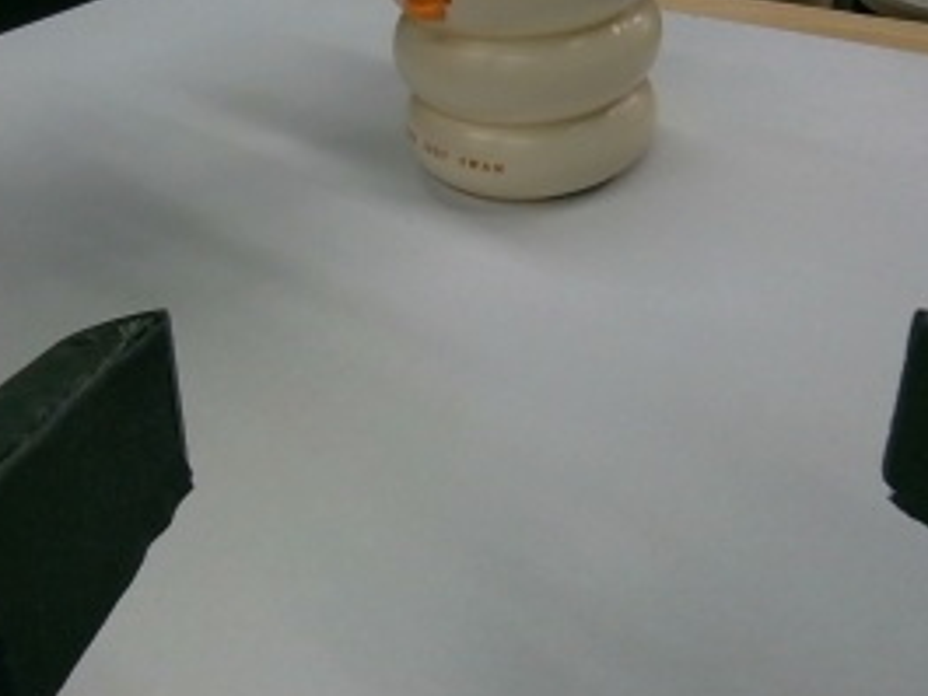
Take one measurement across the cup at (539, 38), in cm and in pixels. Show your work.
True span ~ 9.8 cm
Opposite edges: (393, 38), (660, 38)
Apparent span = 660 - 393 = 267 px
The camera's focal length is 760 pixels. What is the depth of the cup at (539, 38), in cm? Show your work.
Distance = focal length * true span / apparent span = 760 * 9.8 / 267 = 27.9 cm
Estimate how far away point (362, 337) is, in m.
0.25
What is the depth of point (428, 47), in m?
0.27
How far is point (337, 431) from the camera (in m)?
0.22
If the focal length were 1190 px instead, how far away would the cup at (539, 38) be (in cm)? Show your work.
Distance = focal length * true span / apparent span = 1190 * 9.8 / 267 = 43.7 cm
